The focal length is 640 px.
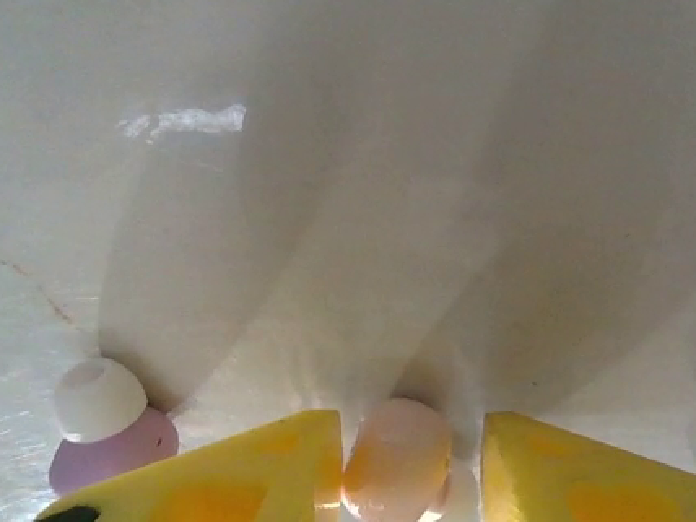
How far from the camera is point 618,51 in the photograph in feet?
0.187

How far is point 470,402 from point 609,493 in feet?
0.090

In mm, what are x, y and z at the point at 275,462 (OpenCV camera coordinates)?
(-8, 23, 77)

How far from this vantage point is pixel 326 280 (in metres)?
0.083

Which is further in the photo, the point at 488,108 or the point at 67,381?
the point at 67,381

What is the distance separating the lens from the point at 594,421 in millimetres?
94

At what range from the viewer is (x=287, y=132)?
2.72 inches

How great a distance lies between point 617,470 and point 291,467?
0.121ft

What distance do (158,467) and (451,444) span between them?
0.041 meters

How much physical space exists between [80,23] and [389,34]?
0.031 m

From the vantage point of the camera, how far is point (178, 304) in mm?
91

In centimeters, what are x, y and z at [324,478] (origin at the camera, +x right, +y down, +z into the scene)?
(-0.3, 2.8, 8.4)

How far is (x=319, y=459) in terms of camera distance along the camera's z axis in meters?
0.080

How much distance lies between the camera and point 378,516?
3.57 inches

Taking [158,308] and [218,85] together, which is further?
[158,308]

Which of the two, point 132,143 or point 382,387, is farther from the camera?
point 382,387

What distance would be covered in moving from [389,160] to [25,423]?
0.086m

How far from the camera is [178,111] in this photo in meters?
0.070

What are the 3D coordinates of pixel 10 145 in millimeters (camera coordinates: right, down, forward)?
(-39, -14, 76)

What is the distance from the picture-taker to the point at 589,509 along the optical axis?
0.070 metres

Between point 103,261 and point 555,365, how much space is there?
0.062 meters
